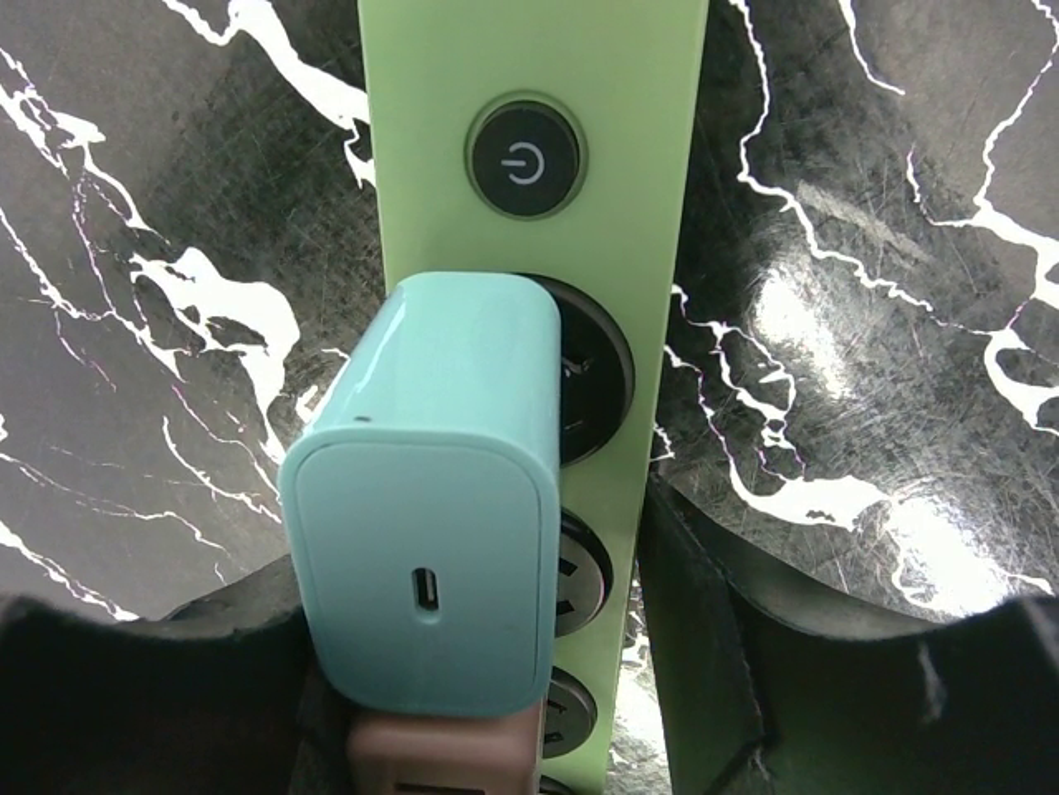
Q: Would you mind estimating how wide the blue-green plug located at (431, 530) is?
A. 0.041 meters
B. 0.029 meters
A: B
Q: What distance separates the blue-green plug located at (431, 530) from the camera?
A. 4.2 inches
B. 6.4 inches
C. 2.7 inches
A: C
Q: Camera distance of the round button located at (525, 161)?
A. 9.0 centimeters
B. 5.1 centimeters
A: A
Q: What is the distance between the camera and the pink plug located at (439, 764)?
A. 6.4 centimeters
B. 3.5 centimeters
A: A
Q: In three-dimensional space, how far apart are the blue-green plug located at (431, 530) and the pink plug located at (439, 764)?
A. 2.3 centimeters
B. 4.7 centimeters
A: A
